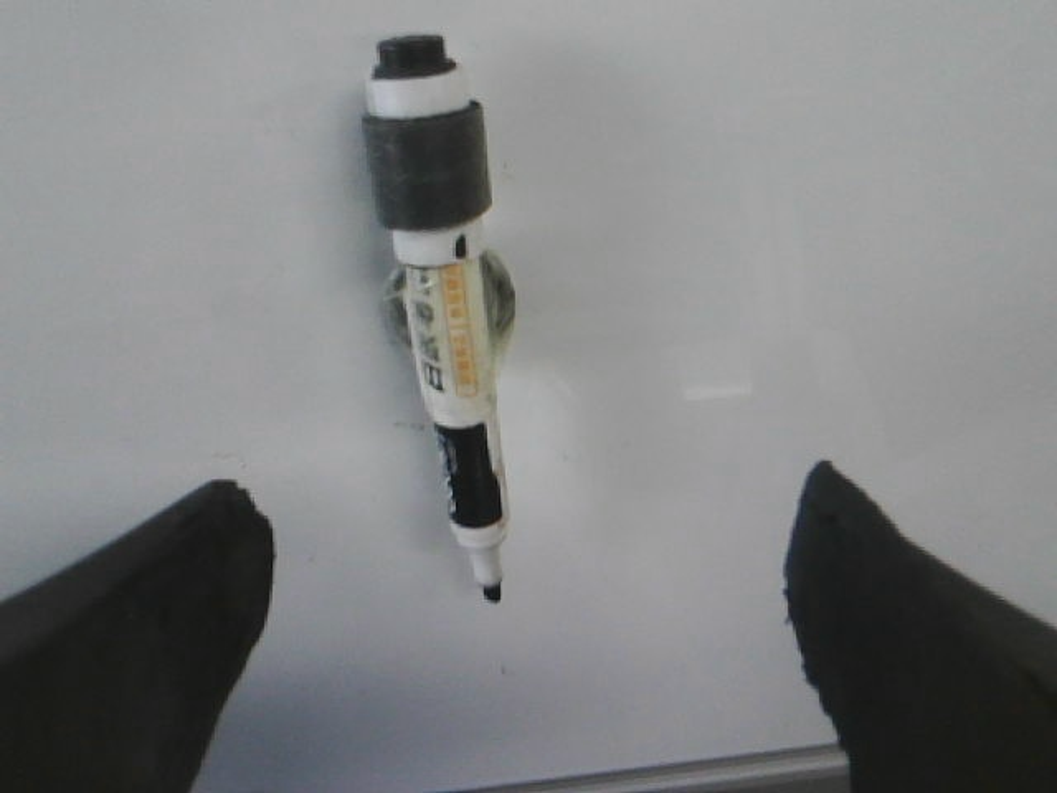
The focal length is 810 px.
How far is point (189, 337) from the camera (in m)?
0.197
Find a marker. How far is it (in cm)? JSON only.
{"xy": [443, 331], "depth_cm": 17.0}
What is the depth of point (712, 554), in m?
0.251
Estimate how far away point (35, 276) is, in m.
0.185
